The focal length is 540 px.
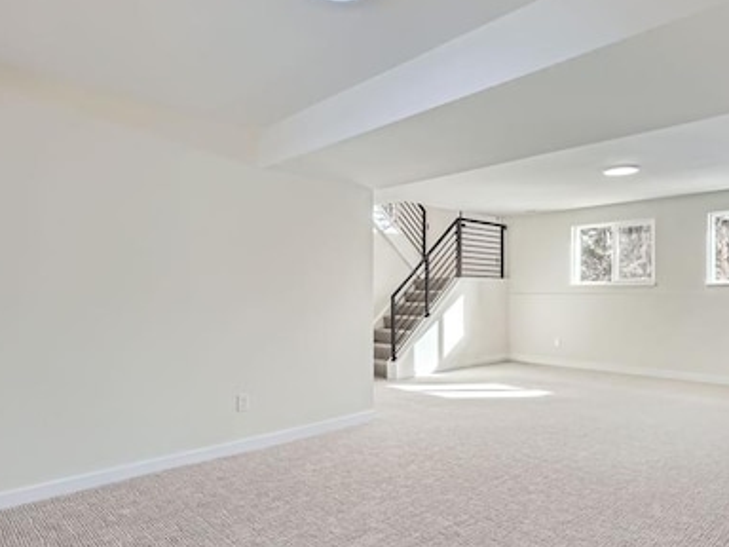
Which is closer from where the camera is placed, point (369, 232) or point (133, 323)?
point (133, 323)

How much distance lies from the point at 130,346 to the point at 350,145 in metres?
1.85

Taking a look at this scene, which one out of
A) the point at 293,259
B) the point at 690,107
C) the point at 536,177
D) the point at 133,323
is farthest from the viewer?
the point at 536,177

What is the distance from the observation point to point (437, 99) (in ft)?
8.66

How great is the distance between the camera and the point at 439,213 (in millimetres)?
9119

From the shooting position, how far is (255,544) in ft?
7.95

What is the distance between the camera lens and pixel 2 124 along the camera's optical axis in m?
3.01

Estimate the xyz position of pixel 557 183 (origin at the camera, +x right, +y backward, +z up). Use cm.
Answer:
(217, -593, 100)

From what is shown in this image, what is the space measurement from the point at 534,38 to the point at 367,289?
283cm

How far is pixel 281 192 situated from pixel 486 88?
6.91 feet

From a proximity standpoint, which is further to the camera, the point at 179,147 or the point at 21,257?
the point at 179,147

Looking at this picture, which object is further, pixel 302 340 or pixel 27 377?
pixel 302 340

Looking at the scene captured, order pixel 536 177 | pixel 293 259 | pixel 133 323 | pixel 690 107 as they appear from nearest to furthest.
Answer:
1. pixel 690 107
2. pixel 133 323
3. pixel 293 259
4. pixel 536 177

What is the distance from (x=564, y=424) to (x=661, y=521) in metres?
1.91

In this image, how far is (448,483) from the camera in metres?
3.12

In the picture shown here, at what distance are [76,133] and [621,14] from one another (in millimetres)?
2898

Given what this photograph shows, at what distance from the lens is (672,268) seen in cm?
673

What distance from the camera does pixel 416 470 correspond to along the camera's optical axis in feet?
11.0

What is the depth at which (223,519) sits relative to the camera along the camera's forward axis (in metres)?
2.71

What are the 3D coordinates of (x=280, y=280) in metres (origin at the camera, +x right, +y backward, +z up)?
(-0.63, -4.13, -0.06)

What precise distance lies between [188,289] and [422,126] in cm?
187

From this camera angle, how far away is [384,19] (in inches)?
93.5

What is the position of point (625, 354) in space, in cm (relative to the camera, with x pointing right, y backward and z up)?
(364, -717, -112)
